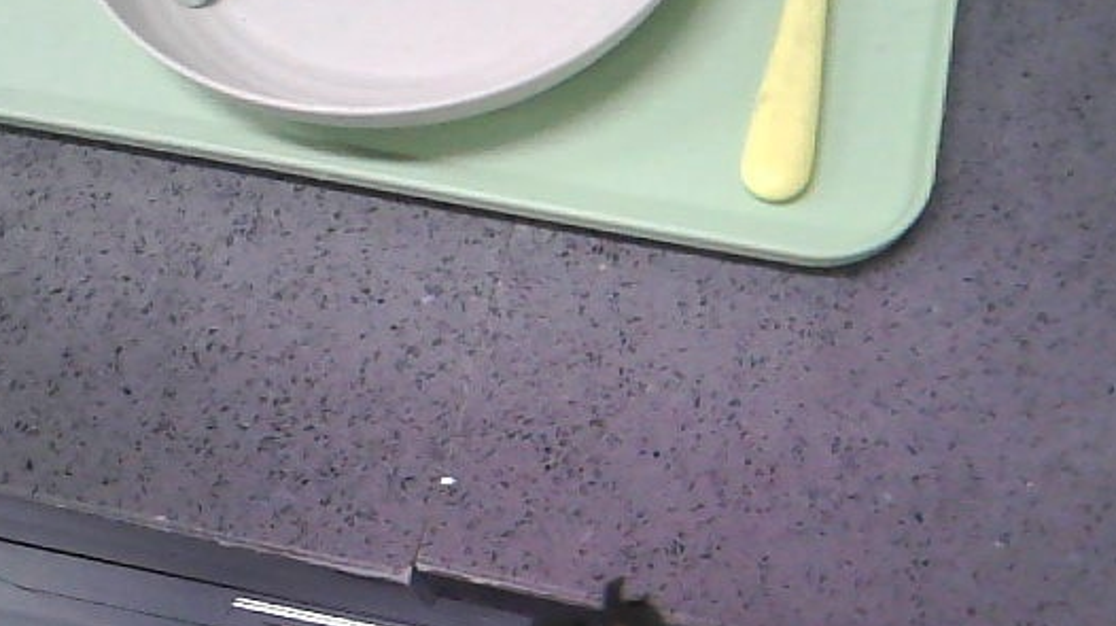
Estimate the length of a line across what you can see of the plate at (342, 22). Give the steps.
Actual span: about 16.4 cm
Opposite edges: (121, 23), (637, 23)
Span in pixels = 637 - 121 = 516 px
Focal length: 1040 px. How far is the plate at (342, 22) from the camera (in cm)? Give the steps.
Depth = focal length * actual span / span in pixels = 1040 * 16.4 / 516 = 33.1 cm
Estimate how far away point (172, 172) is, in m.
0.349
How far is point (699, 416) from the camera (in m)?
0.308
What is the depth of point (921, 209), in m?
0.314
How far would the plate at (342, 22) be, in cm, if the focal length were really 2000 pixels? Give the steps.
Depth = focal length * actual span / span in pixels = 2000 * 16.4 / 516 = 63.6 cm
